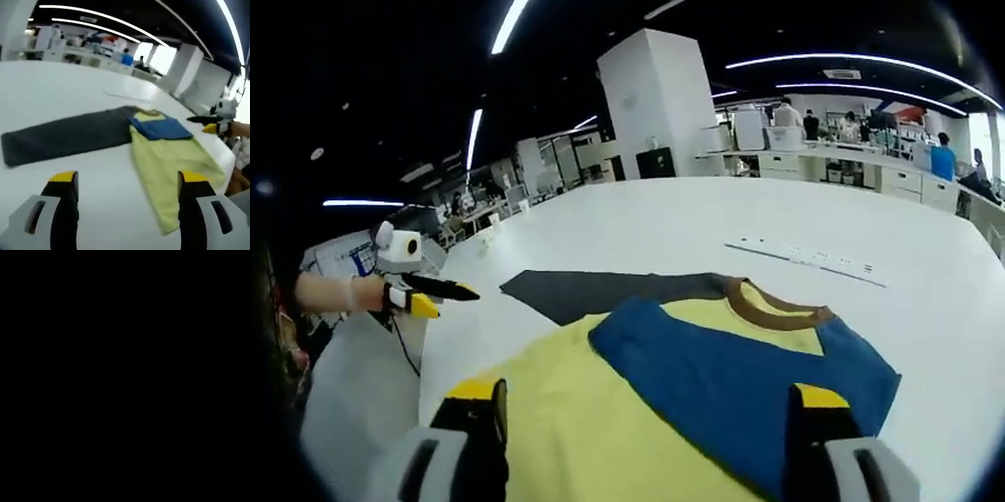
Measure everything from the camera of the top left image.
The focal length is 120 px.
Along the viewing direction, how far away is the white table seen at column 29, row 93?
a) 286 millimetres b) 521 millimetres c) 949 millimetres d) 1730 millimetres

a

Need depth of the yellow T-shirt seen at column 172, row 165 from the camera.
a) 467 millimetres b) 263 millimetres

b

Distance from camera to the surface at column 46, row 55 minus distance to the dark grey template seen at column 67, row 134: what is it?
a) 1221 millimetres b) 2433 millimetres

a

The surface at column 131, row 90 is how far from the camera?
a) 1439 millimetres b) 684 millimetres

b

distance from camera to the surface at column 93, row 33?
a) 7388 millimetres b) 4472 millimetres

b

